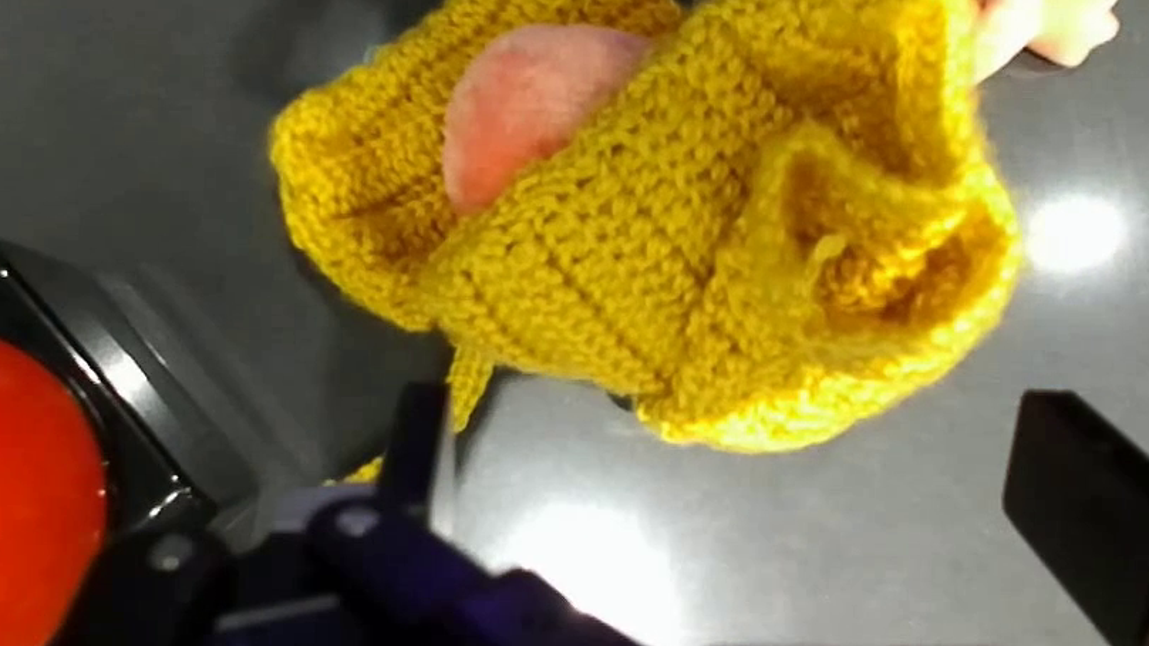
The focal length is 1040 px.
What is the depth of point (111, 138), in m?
0.349
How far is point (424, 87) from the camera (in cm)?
32.9
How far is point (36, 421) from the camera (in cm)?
24.6
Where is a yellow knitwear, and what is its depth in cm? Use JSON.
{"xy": [744, 263], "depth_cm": 26.6}
